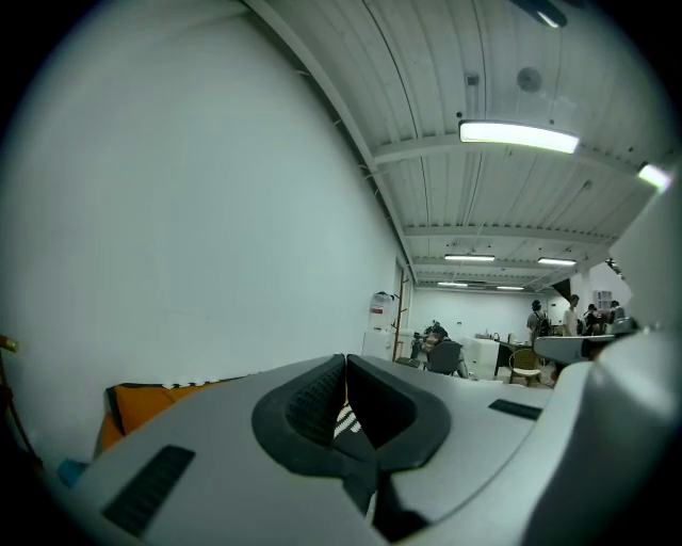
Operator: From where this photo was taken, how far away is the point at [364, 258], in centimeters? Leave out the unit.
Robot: 191.6
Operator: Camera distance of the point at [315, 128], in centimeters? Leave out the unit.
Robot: 107.1
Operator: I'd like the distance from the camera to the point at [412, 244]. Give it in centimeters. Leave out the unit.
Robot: 374.9
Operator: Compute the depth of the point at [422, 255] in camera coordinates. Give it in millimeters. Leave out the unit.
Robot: 4238
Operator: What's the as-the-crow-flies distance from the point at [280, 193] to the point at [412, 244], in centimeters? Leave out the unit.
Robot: 356.8
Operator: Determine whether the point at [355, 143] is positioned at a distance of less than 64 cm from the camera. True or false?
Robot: false
